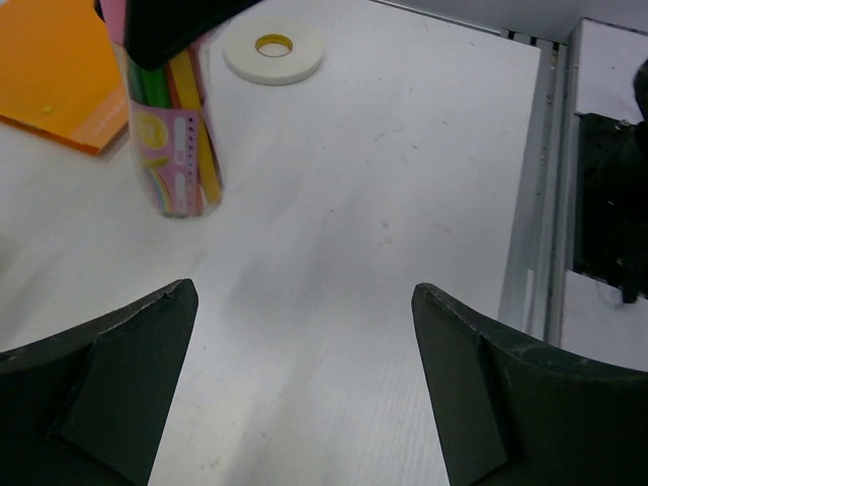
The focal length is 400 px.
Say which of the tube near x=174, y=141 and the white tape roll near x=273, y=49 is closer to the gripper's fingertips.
tube
